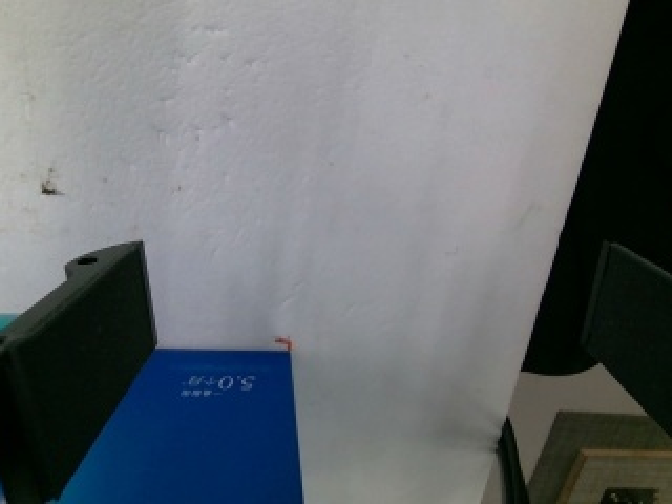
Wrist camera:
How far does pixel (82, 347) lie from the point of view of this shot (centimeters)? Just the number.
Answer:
7.2
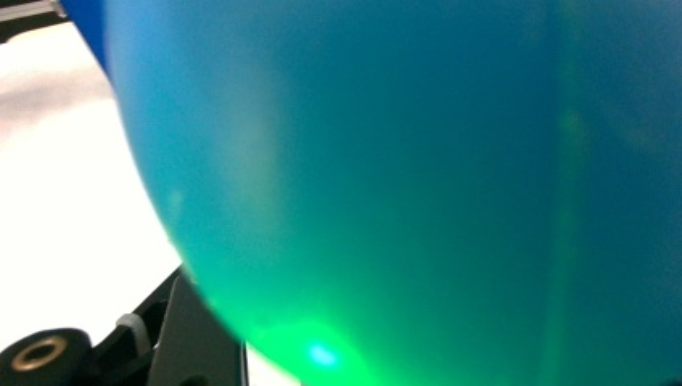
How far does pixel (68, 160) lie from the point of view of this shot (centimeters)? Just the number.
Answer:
26.7
